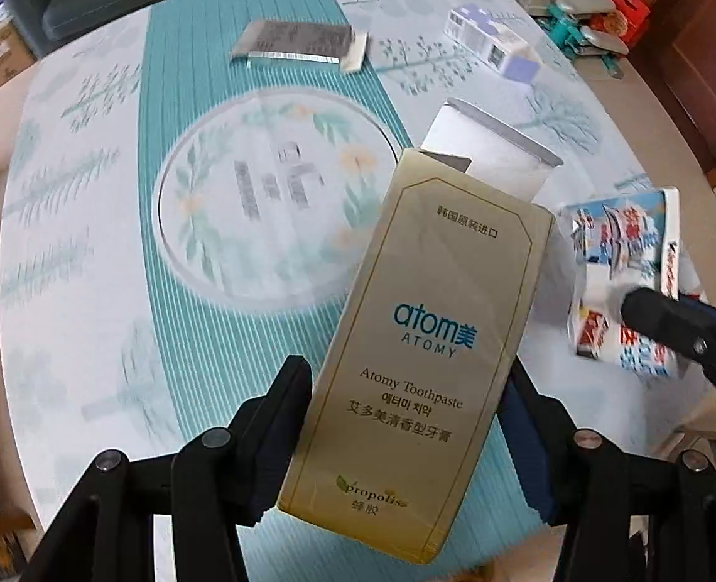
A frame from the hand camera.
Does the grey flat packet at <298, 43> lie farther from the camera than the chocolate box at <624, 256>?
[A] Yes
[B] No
A
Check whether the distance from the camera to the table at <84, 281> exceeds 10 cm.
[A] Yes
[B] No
A
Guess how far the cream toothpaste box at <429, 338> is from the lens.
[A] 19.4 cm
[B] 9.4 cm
B
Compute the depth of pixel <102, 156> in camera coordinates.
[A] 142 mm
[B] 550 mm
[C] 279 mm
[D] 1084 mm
C
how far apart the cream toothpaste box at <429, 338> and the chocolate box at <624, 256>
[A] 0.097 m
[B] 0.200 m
A
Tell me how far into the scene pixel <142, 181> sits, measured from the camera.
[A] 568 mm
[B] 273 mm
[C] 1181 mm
B
